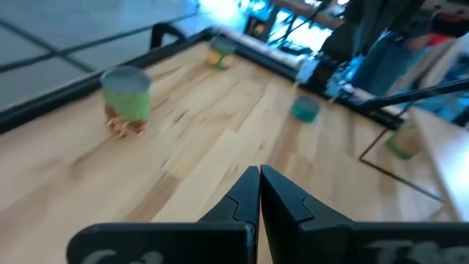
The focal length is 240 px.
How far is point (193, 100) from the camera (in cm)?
48.5
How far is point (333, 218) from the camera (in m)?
0.060
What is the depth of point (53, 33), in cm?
211.3
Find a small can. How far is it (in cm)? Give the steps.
Position in the image: (126, 81)
Edges: (123, 66), (133, 134)
Size in the image = sqrt((133 - 123)**2 + (134 - 66)**2) = 69 px
Real size ~ 10.1 cm
Depth = focal length * real size / size in the image = 240 * 10.1 / 69 = 35.1 cm
